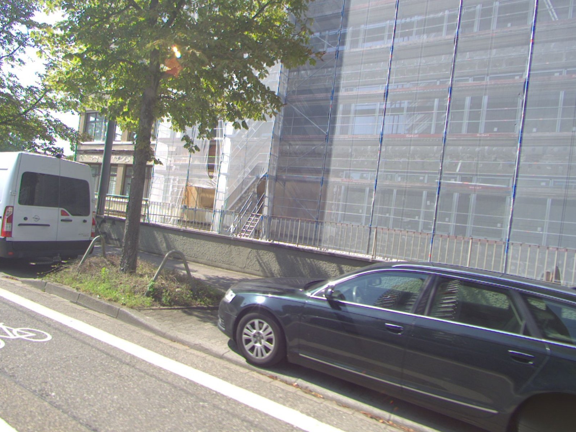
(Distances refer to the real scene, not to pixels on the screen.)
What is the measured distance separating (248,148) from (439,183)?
36.2 feet

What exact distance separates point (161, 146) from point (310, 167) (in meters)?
10.8

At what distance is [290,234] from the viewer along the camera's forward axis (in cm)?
1779

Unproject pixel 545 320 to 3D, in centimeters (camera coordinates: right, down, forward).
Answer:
(227, 88, 323)

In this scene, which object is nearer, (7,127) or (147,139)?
(147,139)

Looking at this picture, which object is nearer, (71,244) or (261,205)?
(71,244)

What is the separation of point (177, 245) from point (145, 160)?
16.6 feet

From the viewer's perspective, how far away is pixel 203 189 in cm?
2300

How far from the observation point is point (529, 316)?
3.10 meters

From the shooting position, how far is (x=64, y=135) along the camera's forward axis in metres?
12.3

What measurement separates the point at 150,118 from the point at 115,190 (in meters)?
22.6

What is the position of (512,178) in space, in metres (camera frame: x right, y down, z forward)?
(9.18, -1.49, 15.14)

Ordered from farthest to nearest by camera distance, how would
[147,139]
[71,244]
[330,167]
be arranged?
1. [330,167]
2. [71,244]
3. [147,139]

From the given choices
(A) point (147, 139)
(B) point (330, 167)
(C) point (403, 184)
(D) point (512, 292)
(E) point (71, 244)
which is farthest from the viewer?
(B) point (330, 167)

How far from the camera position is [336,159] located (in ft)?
56.0

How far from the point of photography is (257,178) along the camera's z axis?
60.9 ft

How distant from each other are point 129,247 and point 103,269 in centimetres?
70

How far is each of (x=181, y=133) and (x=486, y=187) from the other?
38.0 ft

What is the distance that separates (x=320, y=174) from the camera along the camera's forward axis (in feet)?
63.4

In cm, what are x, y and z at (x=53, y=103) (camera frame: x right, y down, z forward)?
(-853, -394, 1256)

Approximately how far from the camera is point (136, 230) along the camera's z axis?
664 centimetres

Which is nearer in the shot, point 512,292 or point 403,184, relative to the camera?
point 512,292

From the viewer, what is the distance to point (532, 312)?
3.23 meters
